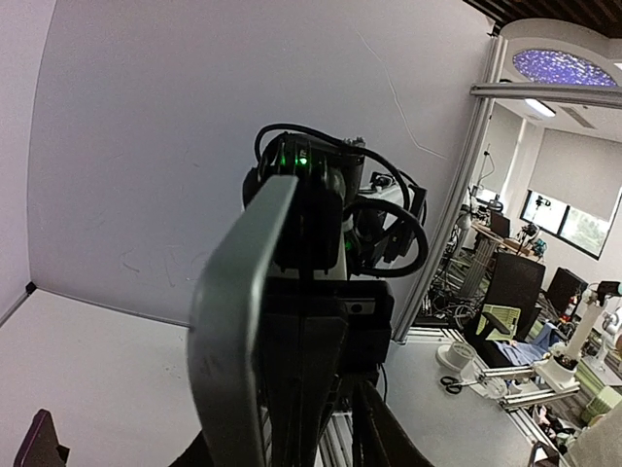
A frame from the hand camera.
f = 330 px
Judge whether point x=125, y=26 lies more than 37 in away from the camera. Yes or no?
No.
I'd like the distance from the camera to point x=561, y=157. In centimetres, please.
Approximately 339.8 cm.
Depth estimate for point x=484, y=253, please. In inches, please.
Approximately 115.1 in.
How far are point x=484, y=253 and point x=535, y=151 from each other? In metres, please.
Approximately 2.081 m.
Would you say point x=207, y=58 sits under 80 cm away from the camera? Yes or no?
Yes.
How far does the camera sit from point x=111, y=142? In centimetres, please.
Approximately 62.4 cm.
